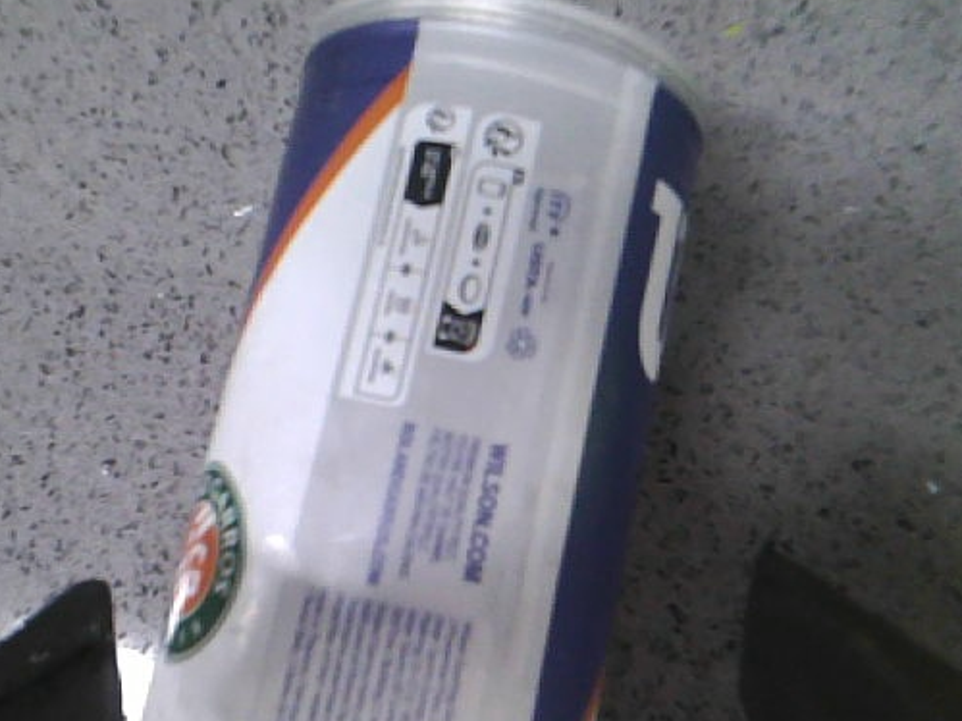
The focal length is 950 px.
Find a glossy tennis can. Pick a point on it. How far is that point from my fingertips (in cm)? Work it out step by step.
Where the fingertips would meet: at (438, 639), depth: about 11.7 cm
Glossy tennis can: at (374, 691), depth: about 13.4 cm
Forward = object depth - fingertip depth = 13.4 - 11.7 = 1.7 cm
Right of the fingertips: about -0.8 cm
Down from the fingertips: about 1.2 cm
Straight-line distance = sqrt(forward^2 + right^2 + down^2) = sqrt(1.7^2 + (-0.8)^2 + 1.2^2) = 2.2 cm
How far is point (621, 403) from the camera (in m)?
0.15
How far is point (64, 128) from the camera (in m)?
0.23
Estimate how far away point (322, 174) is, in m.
0.15
